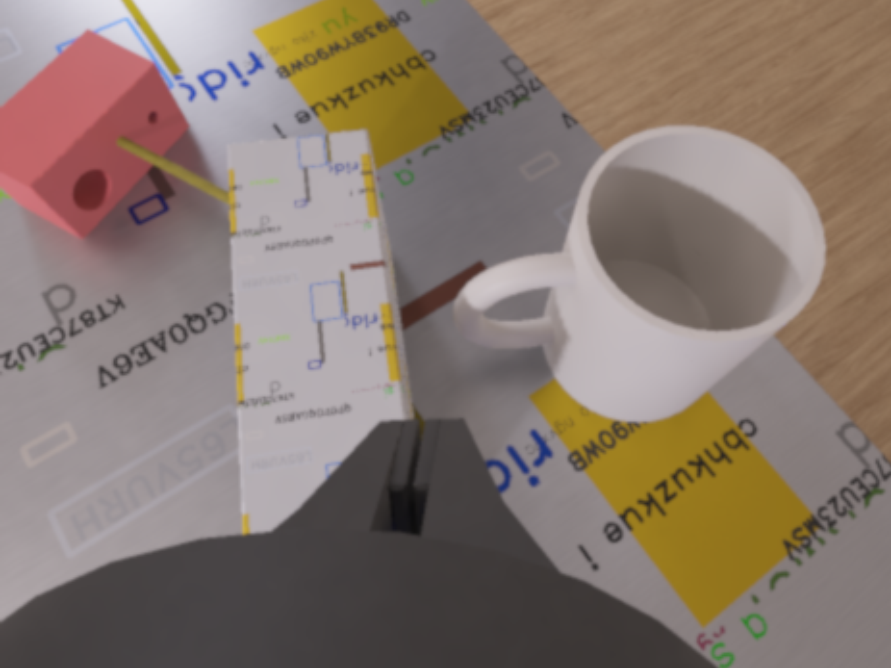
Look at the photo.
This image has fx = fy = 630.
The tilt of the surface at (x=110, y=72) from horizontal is 0°.
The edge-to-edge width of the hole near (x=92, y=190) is 0.018 m.
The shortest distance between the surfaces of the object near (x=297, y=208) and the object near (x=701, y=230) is 0.019 m.
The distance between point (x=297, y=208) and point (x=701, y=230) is 0.144 m.
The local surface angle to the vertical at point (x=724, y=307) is 0°.
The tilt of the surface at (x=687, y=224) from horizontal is 90°.
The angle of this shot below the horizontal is 67°.
